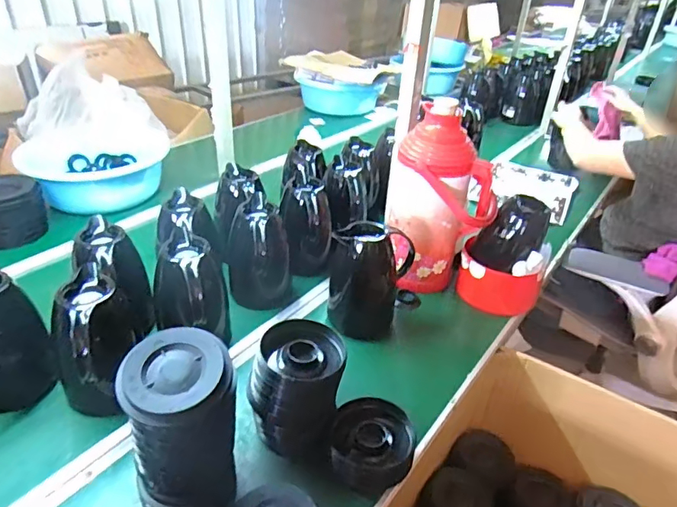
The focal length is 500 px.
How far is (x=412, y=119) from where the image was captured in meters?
1.038

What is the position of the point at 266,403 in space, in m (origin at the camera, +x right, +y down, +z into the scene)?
(-0.101, 0.211, 0.694)

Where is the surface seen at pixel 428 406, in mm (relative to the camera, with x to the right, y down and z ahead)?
(148, 250, 811)

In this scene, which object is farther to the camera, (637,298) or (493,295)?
(637,298)

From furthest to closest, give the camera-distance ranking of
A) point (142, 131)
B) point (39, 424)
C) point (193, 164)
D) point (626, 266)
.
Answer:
point (142, 131) → point (193, 164) → point (626, 266) → point (39, 424)

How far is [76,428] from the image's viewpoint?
0.797 metres

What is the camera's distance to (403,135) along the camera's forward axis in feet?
3.415

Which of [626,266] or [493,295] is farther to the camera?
[626,266]

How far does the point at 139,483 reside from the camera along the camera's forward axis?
2.168ft

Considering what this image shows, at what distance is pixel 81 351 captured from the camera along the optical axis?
659mm

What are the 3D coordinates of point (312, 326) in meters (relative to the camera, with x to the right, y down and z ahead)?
(-0.037, 0.107, 0.724)

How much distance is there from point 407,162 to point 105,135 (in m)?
1.473

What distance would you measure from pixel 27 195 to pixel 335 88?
4.217ft

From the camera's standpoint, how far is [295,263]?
1089mm

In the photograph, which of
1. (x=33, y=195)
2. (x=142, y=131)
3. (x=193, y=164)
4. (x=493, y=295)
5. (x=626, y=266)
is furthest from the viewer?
(x=142, y=131)

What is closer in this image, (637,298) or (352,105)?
(637,298)

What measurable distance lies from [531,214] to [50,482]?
912 millimetres

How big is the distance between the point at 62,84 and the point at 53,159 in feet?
2.336

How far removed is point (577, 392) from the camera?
982 millimetres

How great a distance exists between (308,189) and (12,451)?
26.61 inches

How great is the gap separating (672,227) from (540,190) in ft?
1.314

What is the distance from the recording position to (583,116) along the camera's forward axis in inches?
62.65

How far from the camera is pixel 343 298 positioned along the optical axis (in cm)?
92.3
